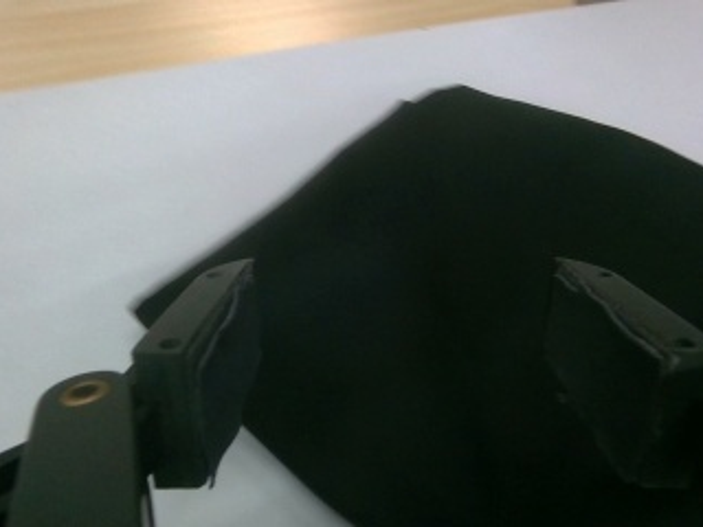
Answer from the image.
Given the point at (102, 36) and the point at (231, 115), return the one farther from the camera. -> the point at (102, 36)
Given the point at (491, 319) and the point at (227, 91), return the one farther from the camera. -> the point at (227, 91)
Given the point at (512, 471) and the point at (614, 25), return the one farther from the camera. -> the point at (614, 25)
